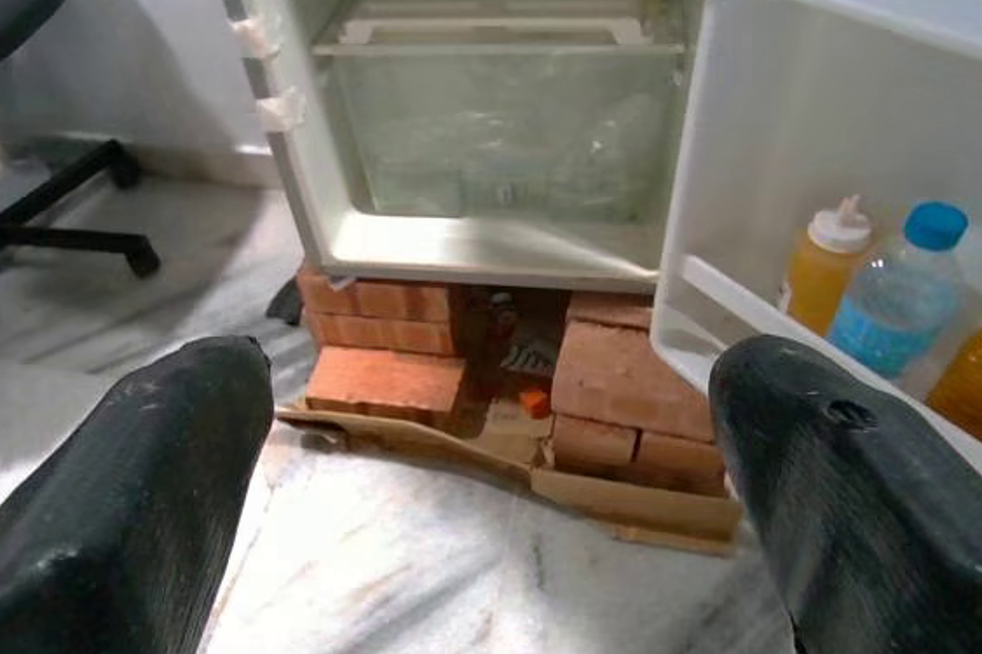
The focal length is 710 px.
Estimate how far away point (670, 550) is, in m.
0.826
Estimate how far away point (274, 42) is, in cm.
66.7
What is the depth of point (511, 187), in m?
0.836
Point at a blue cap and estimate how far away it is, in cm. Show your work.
Pixel: (935, 227)
Edge pixels: (935, 203), (935, 250)
Apparent span = 250 − 203 = 47 px
Real span ≈ 2.7 cm
Distance = focal length × real span / apparent span = 710 × 2.7 / 47 = 40.8 cm
